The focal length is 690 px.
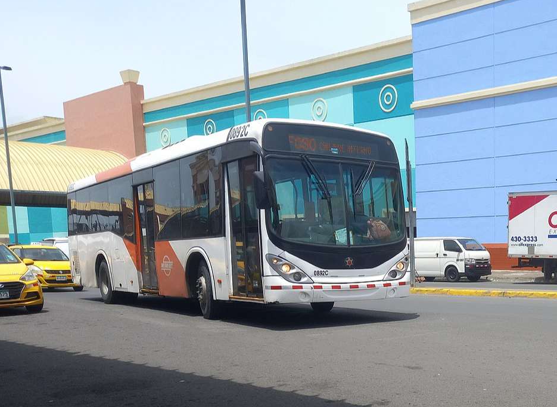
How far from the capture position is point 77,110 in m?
50.8

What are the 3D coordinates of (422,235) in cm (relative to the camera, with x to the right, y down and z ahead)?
(664, 147, 3186)

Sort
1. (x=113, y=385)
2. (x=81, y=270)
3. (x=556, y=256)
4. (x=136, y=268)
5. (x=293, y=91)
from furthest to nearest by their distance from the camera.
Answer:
1. (x=293, y=91)
2. (x=556, y=256)
3. (x=81, y=270)
4. (x=136, y=268)
5. (x=113, y=385)

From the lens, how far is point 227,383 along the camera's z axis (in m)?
6.94

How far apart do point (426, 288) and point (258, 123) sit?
9.90m

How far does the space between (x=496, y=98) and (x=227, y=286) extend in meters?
20.8

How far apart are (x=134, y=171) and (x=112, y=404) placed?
968 cm

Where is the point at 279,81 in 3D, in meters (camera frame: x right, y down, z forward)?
(0.07, -6.61, 37.45)

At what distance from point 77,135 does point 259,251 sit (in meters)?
43.4

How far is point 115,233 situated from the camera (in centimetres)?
1640

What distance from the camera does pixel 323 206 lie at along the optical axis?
36.1 feet

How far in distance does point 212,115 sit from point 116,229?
25.5m

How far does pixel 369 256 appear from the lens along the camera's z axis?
11.4 meters

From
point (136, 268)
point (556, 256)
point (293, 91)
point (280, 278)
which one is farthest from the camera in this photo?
point (293, 91)

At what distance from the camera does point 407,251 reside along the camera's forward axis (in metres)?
12.1

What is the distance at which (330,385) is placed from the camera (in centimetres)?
668

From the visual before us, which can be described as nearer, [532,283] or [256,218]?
[256,218]

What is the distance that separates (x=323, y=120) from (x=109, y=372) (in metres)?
27.5

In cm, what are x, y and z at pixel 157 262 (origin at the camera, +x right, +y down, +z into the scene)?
(-250, 122, 1429)

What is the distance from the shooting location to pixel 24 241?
51.9m

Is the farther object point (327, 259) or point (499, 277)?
point (499, 277)

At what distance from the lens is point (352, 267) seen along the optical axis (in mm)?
11172

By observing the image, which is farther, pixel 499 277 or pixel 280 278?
pixel 499 277
